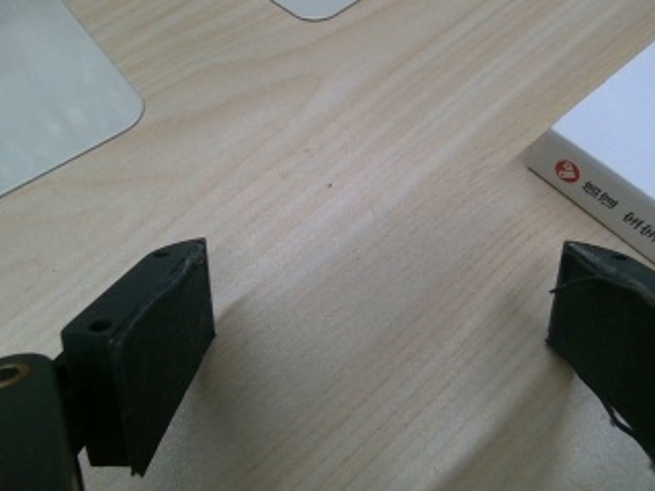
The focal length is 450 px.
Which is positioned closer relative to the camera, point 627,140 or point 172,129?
point 627,140

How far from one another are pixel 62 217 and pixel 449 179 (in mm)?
105

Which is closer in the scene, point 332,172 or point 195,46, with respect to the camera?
point 332,172

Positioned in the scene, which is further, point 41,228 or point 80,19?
point 80,19

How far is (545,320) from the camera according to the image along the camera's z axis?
0.101 metres

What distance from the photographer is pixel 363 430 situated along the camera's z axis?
0.092 metres

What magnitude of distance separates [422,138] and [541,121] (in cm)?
3.7

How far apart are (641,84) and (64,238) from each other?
0.156 m

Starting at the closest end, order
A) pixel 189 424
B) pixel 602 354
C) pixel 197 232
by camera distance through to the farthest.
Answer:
pixel 602 354 < pixel 189 424 < pixel 197 232

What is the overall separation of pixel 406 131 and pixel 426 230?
0.111ft

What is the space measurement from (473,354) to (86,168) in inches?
4.54

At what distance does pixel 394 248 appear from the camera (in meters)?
0.112

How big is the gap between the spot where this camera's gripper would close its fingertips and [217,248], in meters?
0.043

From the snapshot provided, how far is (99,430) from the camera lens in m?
0.064

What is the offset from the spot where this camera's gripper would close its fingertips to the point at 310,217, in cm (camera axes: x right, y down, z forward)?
(-1.9, -1.5, 0.4)

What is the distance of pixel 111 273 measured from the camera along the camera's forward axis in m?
0.112

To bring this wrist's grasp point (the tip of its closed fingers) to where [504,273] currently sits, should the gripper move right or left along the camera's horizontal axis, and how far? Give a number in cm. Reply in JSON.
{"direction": "right", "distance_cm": 2.9}

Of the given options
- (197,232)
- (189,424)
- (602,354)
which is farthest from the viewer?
(197,232)

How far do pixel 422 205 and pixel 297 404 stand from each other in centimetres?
5.9

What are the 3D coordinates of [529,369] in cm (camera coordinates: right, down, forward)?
(4.4, 2.7, 9.6)

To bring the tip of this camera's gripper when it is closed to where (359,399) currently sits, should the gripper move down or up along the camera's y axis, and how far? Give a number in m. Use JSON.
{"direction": "down", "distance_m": 0.025}

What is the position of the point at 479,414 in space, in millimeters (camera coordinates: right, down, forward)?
(32, 36, 92)

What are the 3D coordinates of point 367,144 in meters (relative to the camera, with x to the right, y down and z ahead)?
(0.012, -0.029, 0.128)

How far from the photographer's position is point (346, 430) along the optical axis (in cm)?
9.2

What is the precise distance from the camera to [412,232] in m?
0.114

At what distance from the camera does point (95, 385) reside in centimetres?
6.2

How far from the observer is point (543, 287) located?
105 mm
